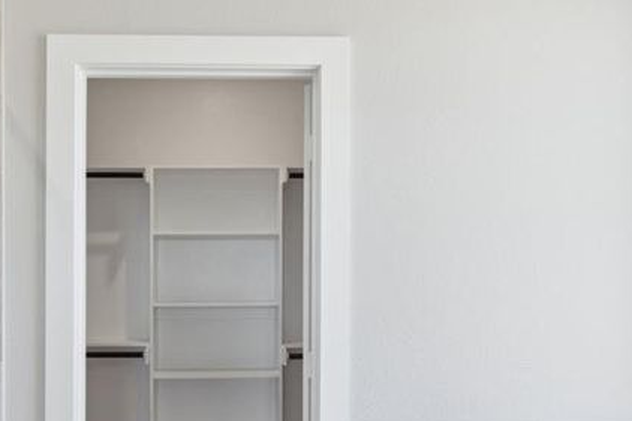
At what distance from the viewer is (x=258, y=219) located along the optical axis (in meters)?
3.93

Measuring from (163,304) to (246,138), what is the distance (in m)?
1.01

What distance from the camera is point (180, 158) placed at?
3.87 m

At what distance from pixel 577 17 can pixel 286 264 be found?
2041 mm

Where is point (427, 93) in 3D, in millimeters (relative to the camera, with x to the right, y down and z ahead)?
(344, -363, 2358)

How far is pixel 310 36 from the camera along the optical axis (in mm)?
2307

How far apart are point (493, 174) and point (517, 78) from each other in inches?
12.4

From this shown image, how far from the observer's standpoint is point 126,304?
12.6 ft

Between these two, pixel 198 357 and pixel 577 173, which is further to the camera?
pixel 198 357

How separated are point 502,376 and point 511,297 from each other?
256 mm

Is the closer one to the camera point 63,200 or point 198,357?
point 63,200

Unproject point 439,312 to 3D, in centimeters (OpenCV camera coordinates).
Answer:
(39, 33, 231)

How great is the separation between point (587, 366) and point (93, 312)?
100 inches

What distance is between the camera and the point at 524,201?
2.38 m

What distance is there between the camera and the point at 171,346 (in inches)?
149

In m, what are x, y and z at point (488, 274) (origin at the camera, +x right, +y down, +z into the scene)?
(0.55, 0.21, 2.35)

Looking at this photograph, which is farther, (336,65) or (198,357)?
(198,357)

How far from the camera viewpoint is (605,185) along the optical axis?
2423 mm

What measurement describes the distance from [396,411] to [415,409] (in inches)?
2.5

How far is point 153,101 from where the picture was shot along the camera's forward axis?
3880 mm

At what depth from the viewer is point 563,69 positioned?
2432mm
